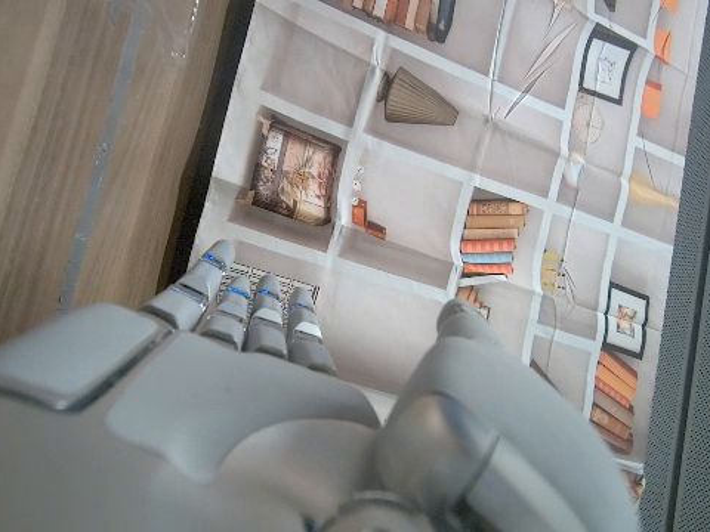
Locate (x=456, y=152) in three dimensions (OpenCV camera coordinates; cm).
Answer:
(16.4, -17.1, 55.9)

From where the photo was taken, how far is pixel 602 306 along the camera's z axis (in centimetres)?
62.3

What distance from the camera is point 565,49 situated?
617mm

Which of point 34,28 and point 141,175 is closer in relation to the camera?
point 34,28

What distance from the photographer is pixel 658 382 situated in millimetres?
1279

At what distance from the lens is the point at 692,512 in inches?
43.70

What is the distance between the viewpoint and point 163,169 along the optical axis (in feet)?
1.203

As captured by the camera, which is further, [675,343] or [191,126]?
[675,343]

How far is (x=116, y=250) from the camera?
0.294m

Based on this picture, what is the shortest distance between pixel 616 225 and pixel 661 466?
1.100 metres

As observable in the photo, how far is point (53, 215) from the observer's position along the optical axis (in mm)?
198

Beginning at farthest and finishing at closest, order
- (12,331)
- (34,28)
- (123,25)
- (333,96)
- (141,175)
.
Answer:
(333,96) → (141,175) → (123,25) → (12,331) → (34,28)

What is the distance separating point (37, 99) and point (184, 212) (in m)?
0.320

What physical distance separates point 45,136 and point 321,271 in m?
0.332

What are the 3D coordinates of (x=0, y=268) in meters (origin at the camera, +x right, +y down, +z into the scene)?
(-0.191, 0.001, 0.164)

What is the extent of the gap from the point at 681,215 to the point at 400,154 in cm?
140.4

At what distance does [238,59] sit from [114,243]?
34.5 centimetres

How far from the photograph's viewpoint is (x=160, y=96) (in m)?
0.317

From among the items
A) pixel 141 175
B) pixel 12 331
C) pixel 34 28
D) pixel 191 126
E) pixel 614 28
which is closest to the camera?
pixel 34 28

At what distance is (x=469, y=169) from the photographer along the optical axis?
565mm

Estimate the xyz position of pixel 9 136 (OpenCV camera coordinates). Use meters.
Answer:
(-0.170, -0.059, 0.152)

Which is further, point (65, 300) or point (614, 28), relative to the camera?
point (614, 28)

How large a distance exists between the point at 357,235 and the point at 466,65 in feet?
1.065
